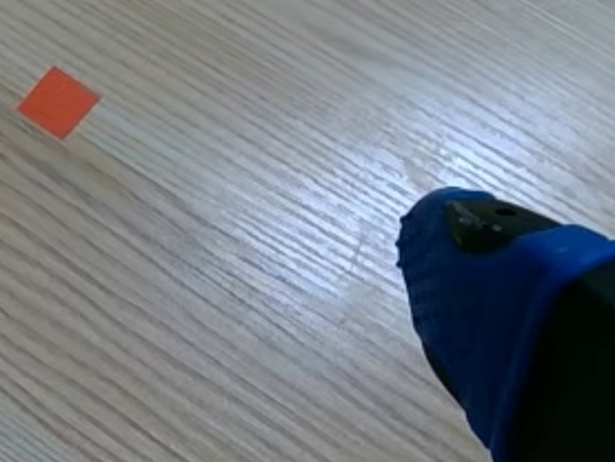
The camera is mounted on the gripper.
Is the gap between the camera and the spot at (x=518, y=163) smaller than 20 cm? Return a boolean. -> false
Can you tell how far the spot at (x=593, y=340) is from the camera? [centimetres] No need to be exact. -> 9 cm
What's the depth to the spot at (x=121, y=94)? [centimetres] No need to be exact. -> 29 cm
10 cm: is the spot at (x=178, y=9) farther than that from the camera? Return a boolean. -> true
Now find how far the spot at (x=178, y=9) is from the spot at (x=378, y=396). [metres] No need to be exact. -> 0.15 m
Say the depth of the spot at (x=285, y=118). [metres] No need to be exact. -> 0.30 m
